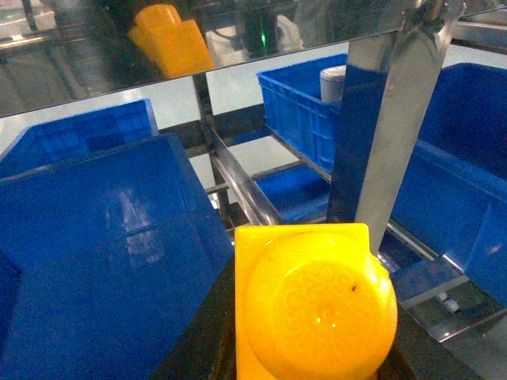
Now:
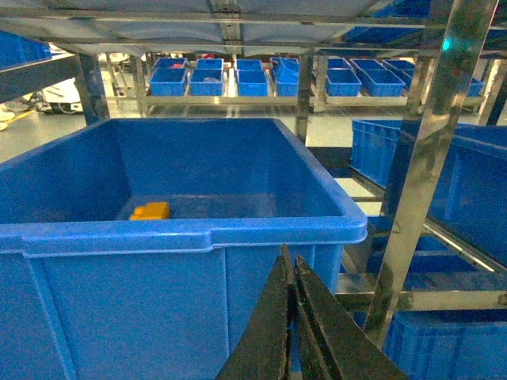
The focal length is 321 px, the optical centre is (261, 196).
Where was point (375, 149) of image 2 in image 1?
[289, 112]
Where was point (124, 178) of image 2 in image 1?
[3, 257]
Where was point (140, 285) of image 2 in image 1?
out of view
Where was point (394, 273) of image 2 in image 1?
hidden
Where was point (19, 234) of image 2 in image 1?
out of view
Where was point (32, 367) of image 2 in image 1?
out of view
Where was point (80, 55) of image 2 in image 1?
out of view
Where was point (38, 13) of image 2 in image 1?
out of view
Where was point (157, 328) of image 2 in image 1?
out of view
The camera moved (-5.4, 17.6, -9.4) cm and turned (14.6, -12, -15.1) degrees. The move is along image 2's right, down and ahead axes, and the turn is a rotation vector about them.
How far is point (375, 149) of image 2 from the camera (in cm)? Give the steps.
Match in image 1: (289, 112)
Lens distortion: small
With the camera's turn undone = (289, 112) rotated by (-14.6, 12, 15.1) degrees = (368, 212)
Disparity in y = 212 - 149 = 63 px
Pixels from centre = 212 - 196 = 16 px
Depth = (focal length * move down - pixels from centre * move ahead) / disparity = (321 * 17.6 - 16 * (-9.4)) / 63 = (5649.6 - (-150.4)) / 63 = 5800 / 63 = 92.1 cm
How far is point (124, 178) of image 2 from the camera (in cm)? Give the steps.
Match in image 1: (3, 257)
Lens distortion: small
With the camera's turn undone = (3, 257) rotated by (-14.6, 12, 15.1) degrees = (73, 274)
Disparity in y = 274 - 178 = 96 px
Pixels from centre = 274 - 196 = 78 px
Depth = (focal length * move down - pixels from centre * move ahead) / disparity = (321 * 17.6 - 78 * (-9.4)) / 96 = (5649.6 - (-733.2)) / 96 = 6382.8 / 96 = 66.5 cm
